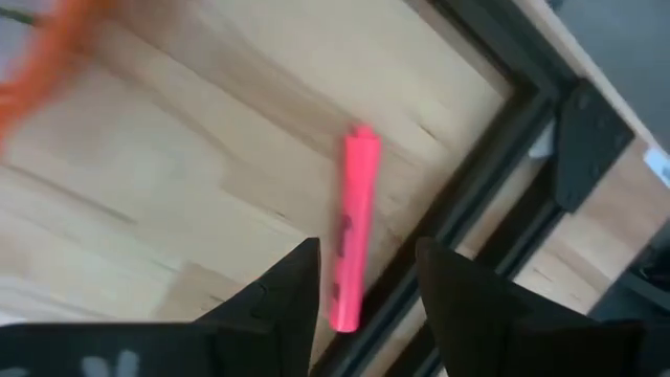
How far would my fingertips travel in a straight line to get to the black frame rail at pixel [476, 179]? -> Approx. 11.6 centimetres
